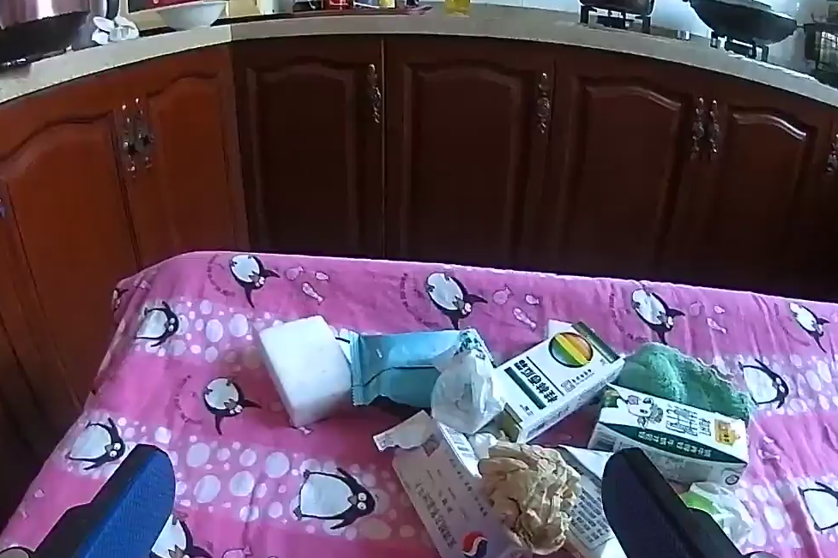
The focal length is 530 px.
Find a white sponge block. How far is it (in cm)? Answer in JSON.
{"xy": [307, 361], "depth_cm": 40.9}
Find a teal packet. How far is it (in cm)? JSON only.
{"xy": [393, 365], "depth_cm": 38.6}
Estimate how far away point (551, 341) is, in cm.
38.5
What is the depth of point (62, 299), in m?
0.763
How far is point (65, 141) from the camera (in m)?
0.711
